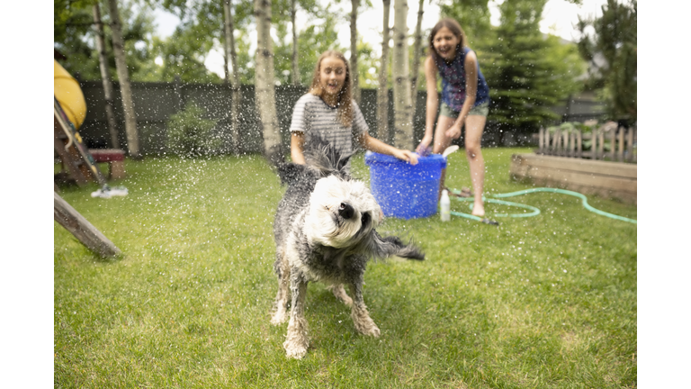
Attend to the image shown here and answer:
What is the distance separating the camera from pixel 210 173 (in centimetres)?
306

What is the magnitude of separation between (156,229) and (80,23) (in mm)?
2141

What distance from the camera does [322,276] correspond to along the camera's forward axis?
70.7 inches

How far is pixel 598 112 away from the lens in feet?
14.3

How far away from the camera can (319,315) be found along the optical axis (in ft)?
7.35

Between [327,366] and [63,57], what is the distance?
3.94 m

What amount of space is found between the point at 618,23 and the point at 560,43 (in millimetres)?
1339

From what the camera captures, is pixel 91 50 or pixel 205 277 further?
pixel 91 50

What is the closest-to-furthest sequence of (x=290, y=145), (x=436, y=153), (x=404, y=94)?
(x=290, y=145)
(x=404, y=94)
(x=436, y=153)

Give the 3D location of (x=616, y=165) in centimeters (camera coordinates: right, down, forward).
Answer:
(374, -40, 462)

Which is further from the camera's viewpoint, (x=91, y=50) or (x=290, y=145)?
(x=91, y=50)

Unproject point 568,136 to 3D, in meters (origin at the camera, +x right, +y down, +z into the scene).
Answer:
(3.03, -0.79, 4.57)

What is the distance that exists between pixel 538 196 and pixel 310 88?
165 inches

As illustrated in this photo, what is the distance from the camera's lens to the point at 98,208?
346cm

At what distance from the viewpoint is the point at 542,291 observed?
2658 millimetres

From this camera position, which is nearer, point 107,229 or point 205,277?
point 205,277

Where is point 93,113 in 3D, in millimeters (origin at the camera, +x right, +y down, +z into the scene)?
(-2672, -862, 3551)

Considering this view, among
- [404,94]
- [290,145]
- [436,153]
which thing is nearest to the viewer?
[290,145]

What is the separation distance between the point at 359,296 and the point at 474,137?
251 cm

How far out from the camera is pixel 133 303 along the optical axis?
7.50 ft

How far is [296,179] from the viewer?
2033 millimetres

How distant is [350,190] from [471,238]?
260cm

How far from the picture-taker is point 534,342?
6.63 feet
